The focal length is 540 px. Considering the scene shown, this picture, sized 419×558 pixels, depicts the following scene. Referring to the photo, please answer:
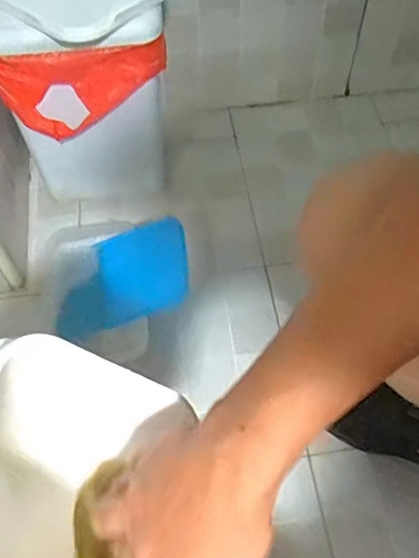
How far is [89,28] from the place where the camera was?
0.65 metres

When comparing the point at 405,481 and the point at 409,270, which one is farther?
the point at 405,481

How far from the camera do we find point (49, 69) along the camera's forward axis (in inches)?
27.84

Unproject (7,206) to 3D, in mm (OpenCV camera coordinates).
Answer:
(-305, -111, 820)

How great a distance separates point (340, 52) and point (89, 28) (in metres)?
0.56

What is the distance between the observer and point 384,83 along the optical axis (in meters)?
1.09

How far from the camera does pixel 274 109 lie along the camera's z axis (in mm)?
1060

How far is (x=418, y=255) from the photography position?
323mm

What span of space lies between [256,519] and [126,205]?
70.3 cm

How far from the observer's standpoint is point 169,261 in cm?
80.5

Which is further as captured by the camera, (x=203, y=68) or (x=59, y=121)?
(x=203, y=68)

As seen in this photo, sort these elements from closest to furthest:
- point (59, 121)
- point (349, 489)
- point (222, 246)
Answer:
1. point (349, 489)
2. point (59, 121)
3. point (222, 246)

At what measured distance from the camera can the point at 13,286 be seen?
84.8 cm

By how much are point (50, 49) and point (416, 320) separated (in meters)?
0.58

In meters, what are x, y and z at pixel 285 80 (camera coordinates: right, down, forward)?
(0.152, -0.399, 1.056)

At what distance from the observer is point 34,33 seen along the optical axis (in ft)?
2.16

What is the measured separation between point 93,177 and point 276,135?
347mm

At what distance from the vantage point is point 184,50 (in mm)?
951

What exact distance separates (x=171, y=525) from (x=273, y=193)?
711 millimetres

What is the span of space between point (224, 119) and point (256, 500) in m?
0.85

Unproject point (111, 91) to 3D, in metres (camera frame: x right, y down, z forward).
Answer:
(-0.140, -0.267, 0.757)

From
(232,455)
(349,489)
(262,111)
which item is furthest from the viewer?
(262,111)

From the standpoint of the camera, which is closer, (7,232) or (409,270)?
(409,270)
